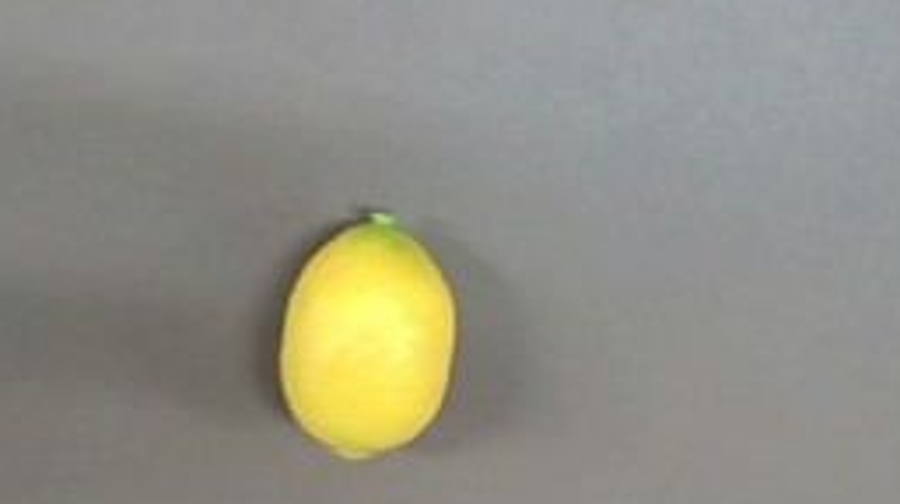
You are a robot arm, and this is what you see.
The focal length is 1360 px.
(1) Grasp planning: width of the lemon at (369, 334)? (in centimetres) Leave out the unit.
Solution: 6.3
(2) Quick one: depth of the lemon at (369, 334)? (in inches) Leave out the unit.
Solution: 19.1
